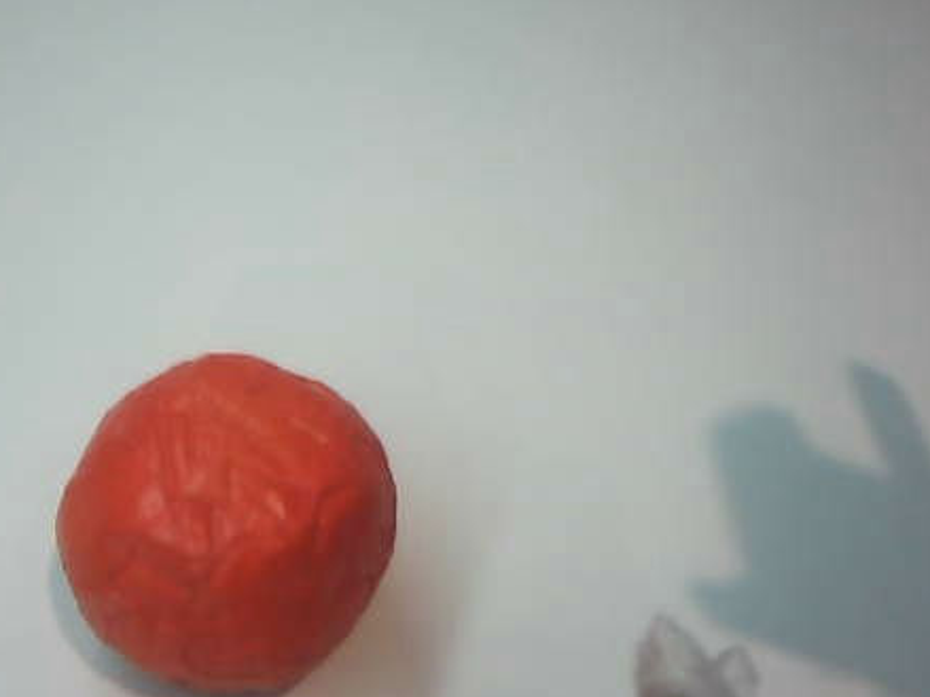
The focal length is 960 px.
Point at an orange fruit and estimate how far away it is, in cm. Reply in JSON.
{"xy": [229, 507], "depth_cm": 18.2}
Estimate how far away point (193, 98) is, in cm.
39.4
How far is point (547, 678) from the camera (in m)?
0.24
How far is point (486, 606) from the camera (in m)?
0.25
